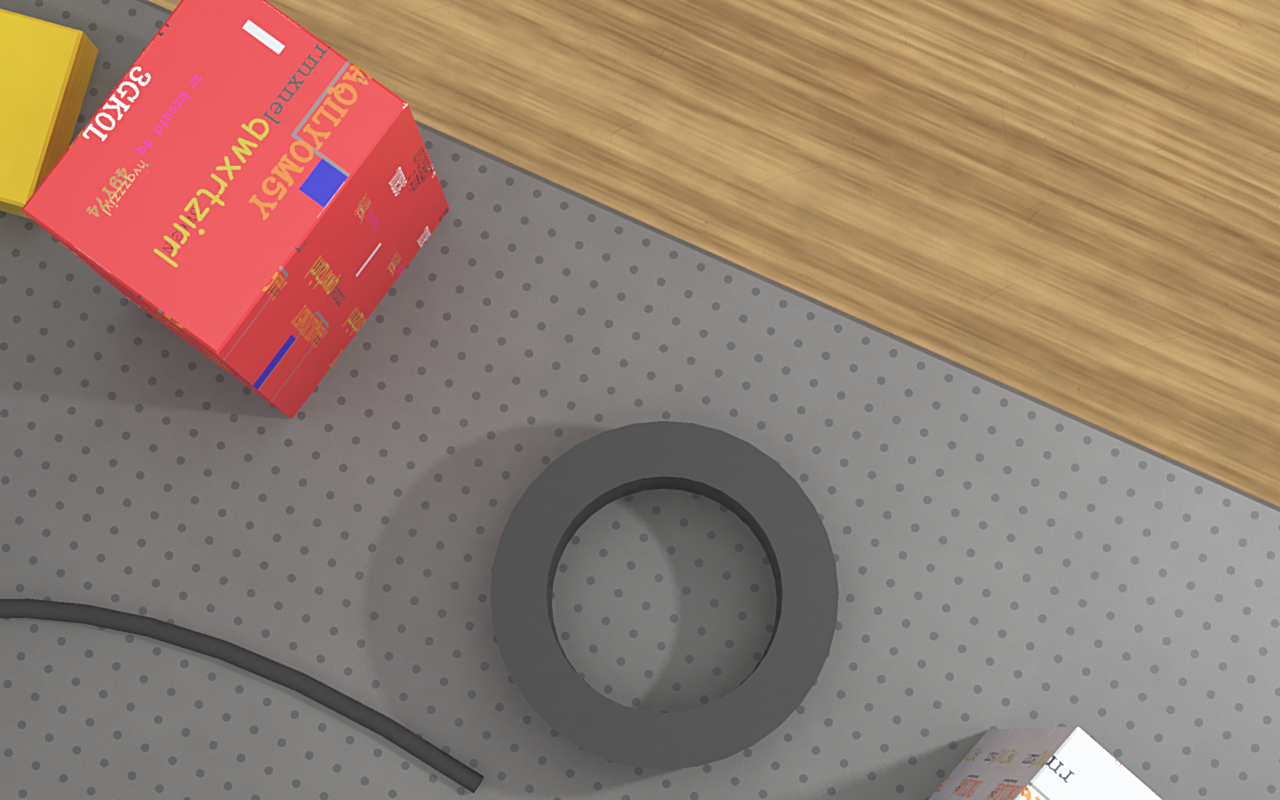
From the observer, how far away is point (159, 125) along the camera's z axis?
0.838 metres

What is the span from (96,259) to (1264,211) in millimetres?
1093

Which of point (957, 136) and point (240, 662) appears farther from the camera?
point (957, 136)

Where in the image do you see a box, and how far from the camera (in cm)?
[247, 193], 83.6 cm

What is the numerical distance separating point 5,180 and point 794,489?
282 millimetres

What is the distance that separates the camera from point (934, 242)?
70.23 inches

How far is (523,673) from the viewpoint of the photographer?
0.941 meters

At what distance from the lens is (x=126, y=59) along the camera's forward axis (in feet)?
3.329

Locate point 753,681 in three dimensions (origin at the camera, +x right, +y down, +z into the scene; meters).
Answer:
(0.036, 0.090, 0.941)

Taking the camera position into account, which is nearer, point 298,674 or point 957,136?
point 298,674

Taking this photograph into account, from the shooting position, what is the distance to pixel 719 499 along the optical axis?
0.981 metres

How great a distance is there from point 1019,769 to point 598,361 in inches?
9.78

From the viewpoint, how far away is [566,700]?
940mm

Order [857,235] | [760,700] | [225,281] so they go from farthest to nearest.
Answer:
[857,235]
[760,700]
[225,281]

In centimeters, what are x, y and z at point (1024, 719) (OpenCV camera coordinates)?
(12.9, 10.7, 98.6)

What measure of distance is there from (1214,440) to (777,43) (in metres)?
0.358

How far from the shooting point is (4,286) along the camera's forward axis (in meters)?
1.006

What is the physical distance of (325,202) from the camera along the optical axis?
835mm
